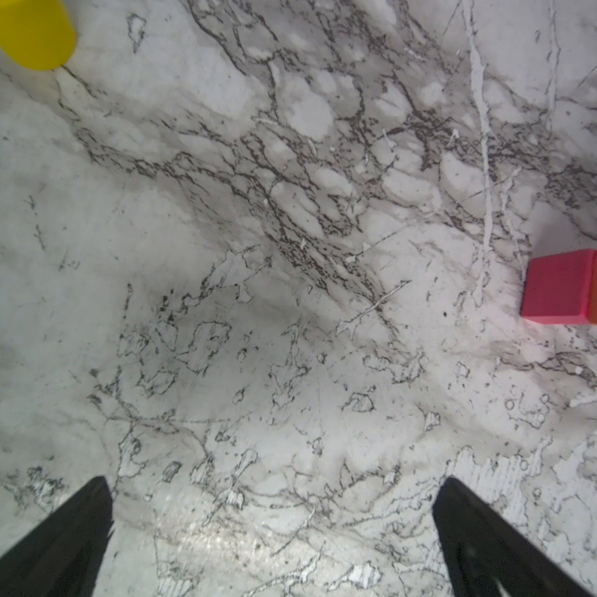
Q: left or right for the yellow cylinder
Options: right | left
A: left
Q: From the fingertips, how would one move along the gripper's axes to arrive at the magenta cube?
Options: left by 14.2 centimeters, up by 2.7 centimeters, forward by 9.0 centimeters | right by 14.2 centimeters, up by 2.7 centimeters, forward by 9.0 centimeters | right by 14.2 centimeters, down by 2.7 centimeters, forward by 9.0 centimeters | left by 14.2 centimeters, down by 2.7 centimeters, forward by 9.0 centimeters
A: right by 14.2 centimeters, up by 2.7 centimeters, forward by 9.0 centimeters
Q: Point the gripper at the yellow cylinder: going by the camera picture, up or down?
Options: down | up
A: up
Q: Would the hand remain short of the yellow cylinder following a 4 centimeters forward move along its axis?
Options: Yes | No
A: Yes
